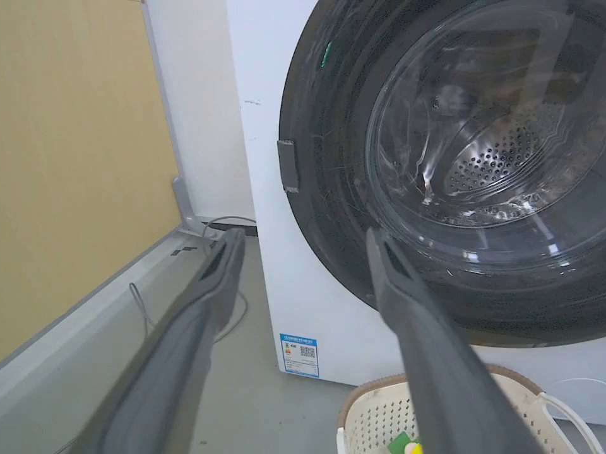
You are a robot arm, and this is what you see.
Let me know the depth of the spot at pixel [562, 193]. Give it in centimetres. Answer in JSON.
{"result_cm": 35.9}

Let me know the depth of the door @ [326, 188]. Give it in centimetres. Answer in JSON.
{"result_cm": 37.5}

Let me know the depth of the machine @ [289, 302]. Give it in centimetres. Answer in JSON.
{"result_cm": 52.2}

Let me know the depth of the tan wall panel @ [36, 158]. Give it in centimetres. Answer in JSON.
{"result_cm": 65.4}

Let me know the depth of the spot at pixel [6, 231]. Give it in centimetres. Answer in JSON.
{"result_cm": 62.3}

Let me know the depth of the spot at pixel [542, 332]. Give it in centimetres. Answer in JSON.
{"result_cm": 36.7}

